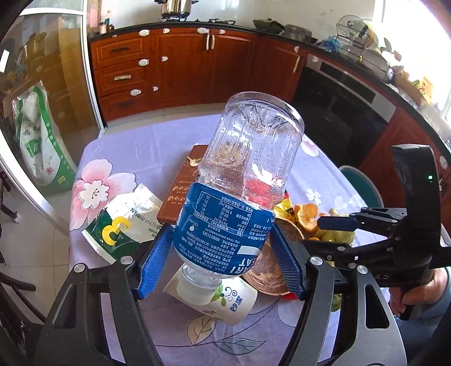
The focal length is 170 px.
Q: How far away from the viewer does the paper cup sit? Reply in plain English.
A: The paper cup is at a depth of 13.6 cm.
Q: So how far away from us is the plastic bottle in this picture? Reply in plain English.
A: In this image, the depth of the plastic bottle is roughly 9.0 cm.
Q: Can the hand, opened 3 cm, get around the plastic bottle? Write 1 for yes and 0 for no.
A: 0
